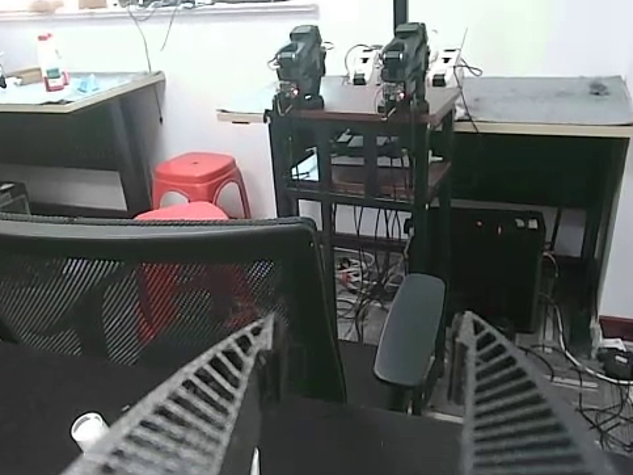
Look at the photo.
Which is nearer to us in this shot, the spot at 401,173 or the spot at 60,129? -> The spot at 401,173
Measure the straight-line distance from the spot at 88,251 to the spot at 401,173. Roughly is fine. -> About 3ft
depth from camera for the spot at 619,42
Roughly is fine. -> About 5ft
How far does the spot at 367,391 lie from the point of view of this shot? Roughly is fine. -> About 3ft
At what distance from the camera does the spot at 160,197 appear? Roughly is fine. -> About 7ft
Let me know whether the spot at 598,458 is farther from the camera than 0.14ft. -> Yes
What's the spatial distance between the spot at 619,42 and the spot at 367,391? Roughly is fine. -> About 4ft
